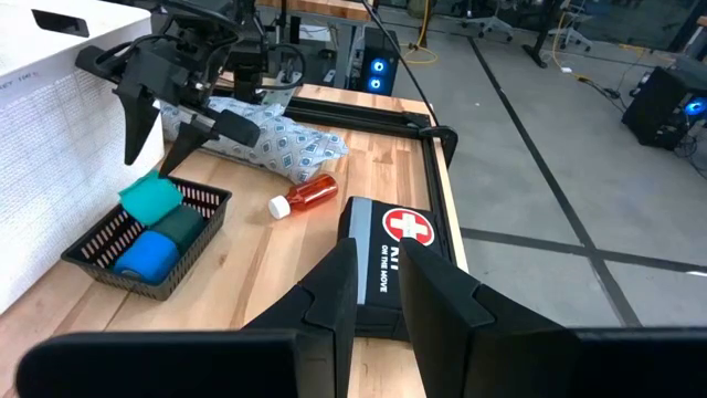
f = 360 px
What depth does the camera see pixel (x=415, y=97) at?
Answer:
290.8 cm.
What depth would a depth sensor at the camera report for pixel (x=320, y=168)?
Answer:
62.2 cm.
Any idea how far pixel (x=186, y=265) is from pixel (x=643, y=133)?
Answer:
357.8 cm.
What is the range offset of pixel (x=82, y=75) behind pixel (x=467, y=293)?
Answer:
30.8 cm.
Kindly provide the distance between pixel (x=467, y=293) and pixel (x=415, y=97).
Answer:
299.4 cm.
Which is further off, pixel (x=643, y=133) or pixel (x=186, y=265)?
Answer:
Pixel (x=643, y=133).
